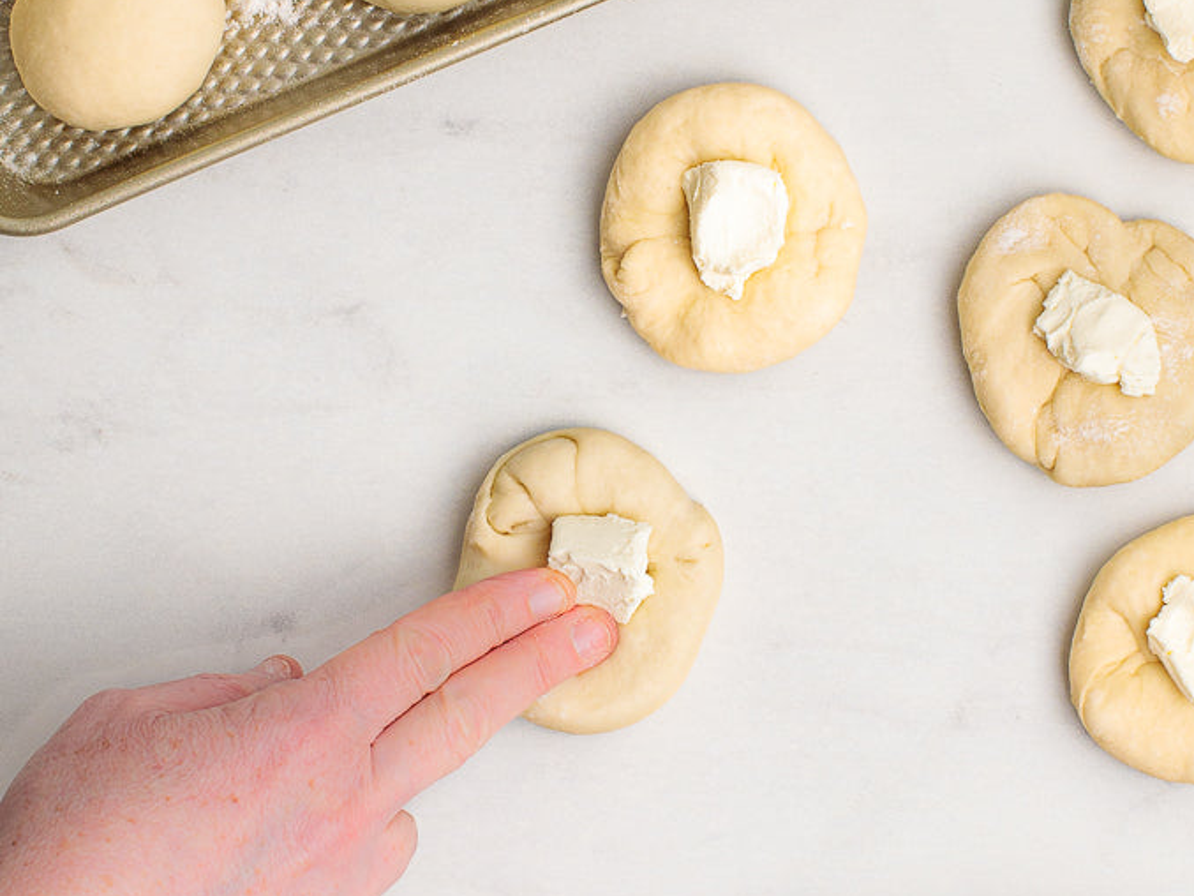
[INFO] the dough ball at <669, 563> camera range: 19 in
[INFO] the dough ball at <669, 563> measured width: 3 in
